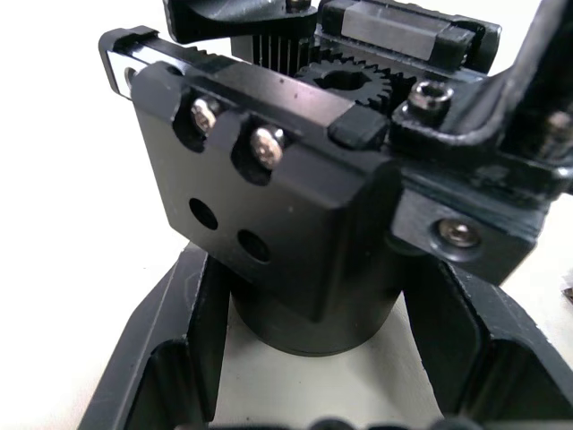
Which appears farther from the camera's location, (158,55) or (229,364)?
(229,364)

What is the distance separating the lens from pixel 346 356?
0.289ft

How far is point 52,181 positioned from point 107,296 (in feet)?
0.185

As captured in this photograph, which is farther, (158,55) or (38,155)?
(38,155)

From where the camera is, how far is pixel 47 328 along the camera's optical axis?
0.088 meters

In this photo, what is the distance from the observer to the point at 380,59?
0.064 m

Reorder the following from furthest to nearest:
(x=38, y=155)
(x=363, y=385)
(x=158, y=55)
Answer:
(x=38, y=155), (x=363, y=385), (x=158, y=55)

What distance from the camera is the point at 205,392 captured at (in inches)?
2.54

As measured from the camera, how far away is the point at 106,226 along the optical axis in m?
0.110

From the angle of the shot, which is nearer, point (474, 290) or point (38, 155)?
point (474, 290)

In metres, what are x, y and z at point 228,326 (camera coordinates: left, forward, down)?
(0.015, 0.092, 0.030)

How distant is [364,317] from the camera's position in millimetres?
74

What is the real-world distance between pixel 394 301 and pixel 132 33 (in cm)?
7.8

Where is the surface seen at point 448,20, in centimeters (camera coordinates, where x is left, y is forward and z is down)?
(-3.0, 6.4, -3.6)

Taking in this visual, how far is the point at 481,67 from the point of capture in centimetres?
6.8

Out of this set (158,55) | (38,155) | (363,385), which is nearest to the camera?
(158,55)

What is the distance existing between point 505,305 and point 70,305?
0.101 meters

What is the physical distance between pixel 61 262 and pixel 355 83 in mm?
94

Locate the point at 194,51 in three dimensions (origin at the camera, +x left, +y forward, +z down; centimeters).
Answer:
(1.6, 6.1, -2.8)

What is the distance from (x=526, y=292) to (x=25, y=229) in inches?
6.05

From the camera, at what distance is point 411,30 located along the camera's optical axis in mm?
62

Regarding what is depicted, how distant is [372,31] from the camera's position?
6.5cm

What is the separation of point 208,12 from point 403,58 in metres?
0.038
